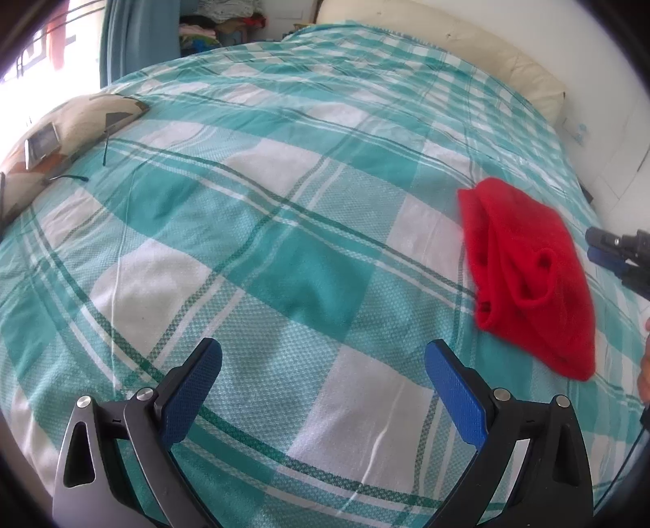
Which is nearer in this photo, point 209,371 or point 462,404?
point 462,404

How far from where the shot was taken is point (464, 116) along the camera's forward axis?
2.000ft

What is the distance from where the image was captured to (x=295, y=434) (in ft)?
0.369

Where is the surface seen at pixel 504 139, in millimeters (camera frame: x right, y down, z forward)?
(573, -409, 552)

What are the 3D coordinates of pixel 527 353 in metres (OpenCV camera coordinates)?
(0.182, 0.075, 0.158)

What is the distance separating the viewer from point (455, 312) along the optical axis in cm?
17.7

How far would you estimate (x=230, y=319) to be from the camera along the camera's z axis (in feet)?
0.464

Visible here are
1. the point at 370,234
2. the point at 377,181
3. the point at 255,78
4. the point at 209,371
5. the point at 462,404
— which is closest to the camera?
the point at 462,404

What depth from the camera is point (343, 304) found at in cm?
16.5

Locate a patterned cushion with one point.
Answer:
(65, 134)

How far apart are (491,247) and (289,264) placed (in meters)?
0.192

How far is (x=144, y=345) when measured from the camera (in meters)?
0.118

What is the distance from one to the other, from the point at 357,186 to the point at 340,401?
0.188 metres

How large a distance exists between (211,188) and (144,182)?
0.084 metres

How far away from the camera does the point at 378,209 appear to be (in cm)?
22.1

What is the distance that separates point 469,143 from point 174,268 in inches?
20.08

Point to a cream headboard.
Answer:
(447, 44)

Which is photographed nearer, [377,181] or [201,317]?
[201,317]

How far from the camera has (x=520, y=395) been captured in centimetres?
13.7

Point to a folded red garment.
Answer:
(528, 276)

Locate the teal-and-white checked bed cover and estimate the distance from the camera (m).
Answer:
(284, 227), 0.193 m
